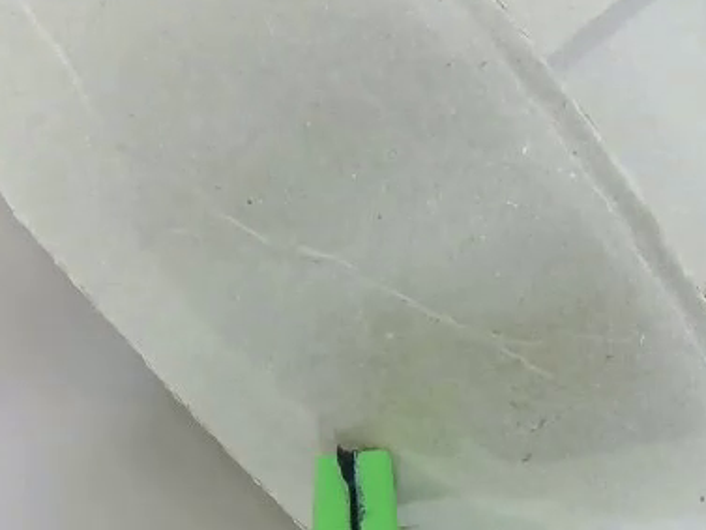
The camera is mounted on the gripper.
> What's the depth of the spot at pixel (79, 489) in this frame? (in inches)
8.0 in
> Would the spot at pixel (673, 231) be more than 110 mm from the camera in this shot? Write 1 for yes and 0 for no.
1
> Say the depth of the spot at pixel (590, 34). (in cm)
18.9 cm
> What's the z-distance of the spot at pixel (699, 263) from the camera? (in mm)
204 mm
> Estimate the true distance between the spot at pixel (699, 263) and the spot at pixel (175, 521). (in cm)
19.3 cm
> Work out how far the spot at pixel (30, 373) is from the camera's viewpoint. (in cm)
19.6 cm
